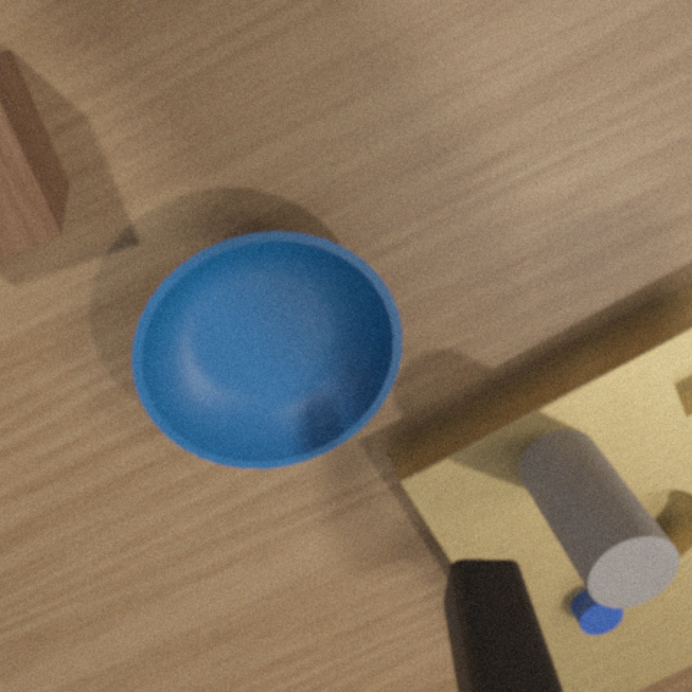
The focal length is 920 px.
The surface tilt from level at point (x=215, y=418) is 42°.
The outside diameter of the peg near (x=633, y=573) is 0.028 meters.
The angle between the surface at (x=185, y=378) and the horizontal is 35°.
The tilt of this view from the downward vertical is 32°.
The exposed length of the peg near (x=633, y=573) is 0.056 meters.
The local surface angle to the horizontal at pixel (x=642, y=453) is 0°.
